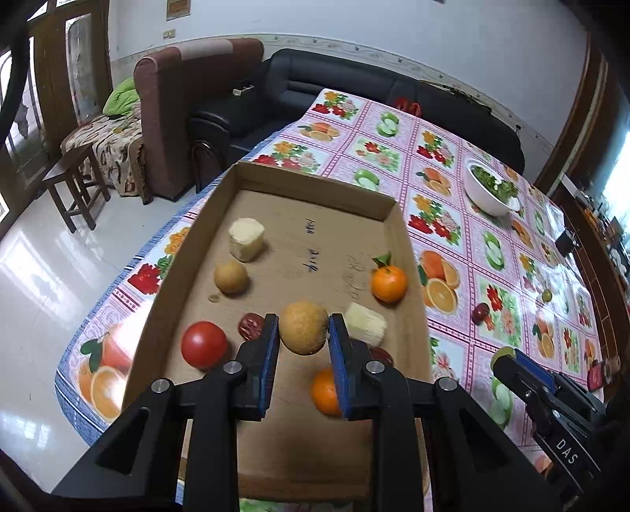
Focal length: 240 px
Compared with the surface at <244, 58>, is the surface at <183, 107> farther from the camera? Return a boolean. False
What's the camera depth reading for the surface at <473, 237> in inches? 12.7 inches
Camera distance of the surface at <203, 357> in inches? 5.7 inches
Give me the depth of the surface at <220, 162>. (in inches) 47.7 inches
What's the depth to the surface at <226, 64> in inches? 41.4 inches
